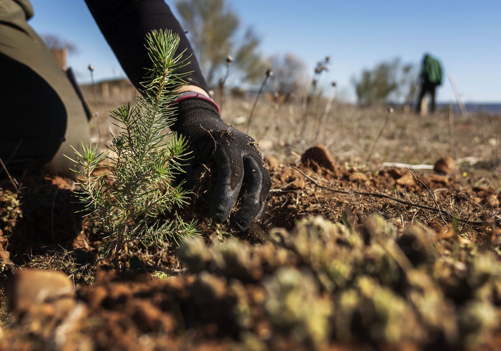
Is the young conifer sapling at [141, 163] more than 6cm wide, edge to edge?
Yep

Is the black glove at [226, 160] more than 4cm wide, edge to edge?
Yep

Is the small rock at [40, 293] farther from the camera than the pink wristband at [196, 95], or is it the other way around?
pink wristband

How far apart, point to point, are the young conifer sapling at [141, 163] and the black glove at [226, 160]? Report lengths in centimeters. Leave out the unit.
12.2

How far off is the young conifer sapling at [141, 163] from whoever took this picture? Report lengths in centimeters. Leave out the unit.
57.0

